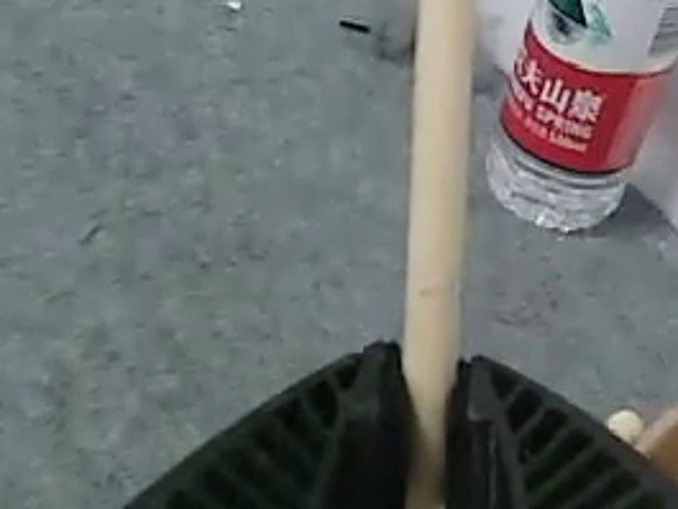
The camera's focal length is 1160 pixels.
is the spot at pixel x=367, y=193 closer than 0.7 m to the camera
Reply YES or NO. YES
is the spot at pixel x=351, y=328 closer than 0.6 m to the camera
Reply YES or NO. YES
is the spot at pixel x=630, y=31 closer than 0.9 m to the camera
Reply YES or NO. YES
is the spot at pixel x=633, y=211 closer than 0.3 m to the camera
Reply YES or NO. NO
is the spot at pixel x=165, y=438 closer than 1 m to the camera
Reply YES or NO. YES
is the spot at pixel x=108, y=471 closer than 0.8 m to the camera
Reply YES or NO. YES
